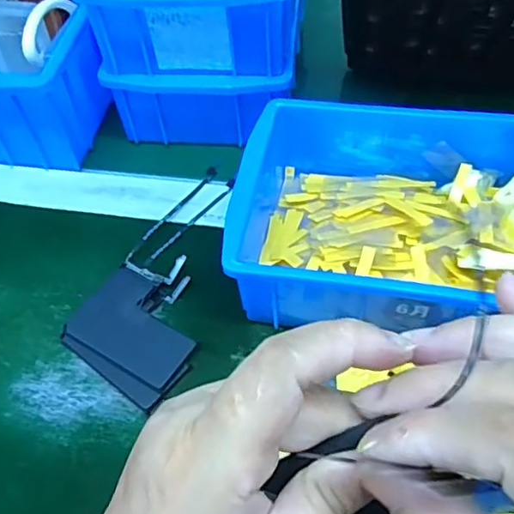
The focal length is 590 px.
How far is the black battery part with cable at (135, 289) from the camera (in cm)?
37.3
